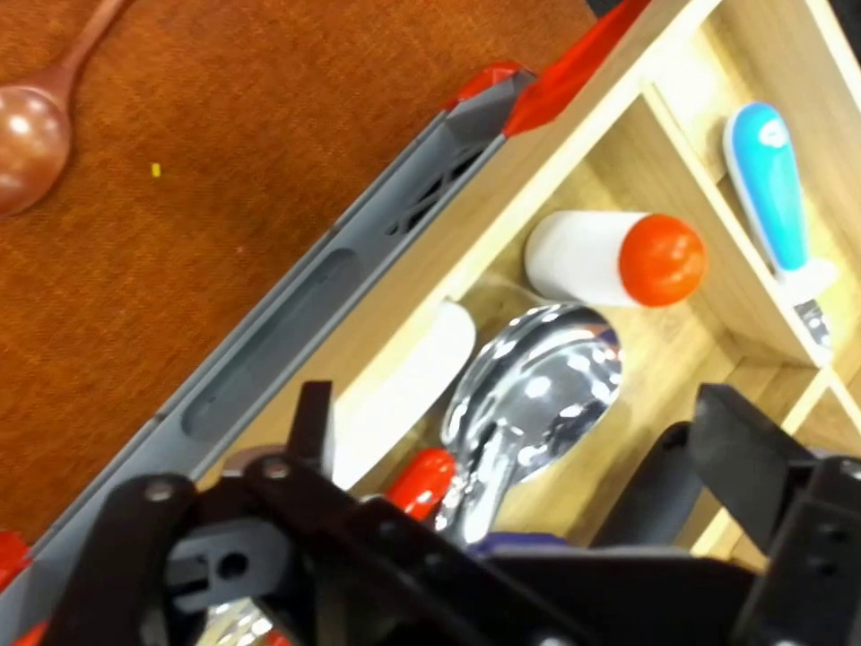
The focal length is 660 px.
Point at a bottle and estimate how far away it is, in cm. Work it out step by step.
Location: (578, 257)
Edge pixels: (524, 256), (706, 262)
Apparent span = √((706 − 524)² + (262 − 256)²) = 182 px
True span ≈ 6.4 cm
Depth = focal length × true span ÷ apparent span = 660 × 6.4 ÷ 182 = 23.2 cm
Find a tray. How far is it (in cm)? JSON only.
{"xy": [462, 233], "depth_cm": 21.0}
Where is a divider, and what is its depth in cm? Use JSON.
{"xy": [732, 270], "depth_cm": 25.6}
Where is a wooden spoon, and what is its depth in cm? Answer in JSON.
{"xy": [10, 144], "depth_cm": 27.3}
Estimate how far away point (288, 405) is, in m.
0.209
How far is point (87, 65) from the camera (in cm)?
28.6
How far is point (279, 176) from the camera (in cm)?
32.4
